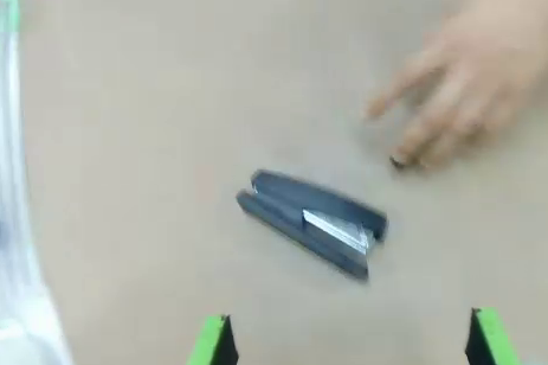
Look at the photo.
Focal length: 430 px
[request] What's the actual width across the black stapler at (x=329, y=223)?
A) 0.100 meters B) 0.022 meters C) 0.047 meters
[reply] C)
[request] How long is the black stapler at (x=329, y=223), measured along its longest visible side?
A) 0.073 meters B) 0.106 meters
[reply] B)
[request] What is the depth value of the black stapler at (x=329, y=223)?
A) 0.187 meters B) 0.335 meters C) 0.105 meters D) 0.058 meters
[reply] B)
